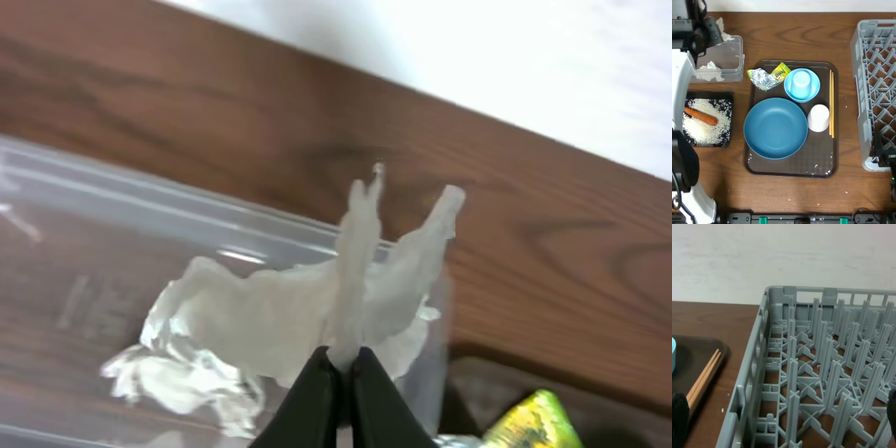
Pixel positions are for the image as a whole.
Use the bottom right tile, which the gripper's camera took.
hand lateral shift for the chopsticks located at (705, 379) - 12.6 cm left.
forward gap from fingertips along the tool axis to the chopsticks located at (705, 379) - 19.1 cm.
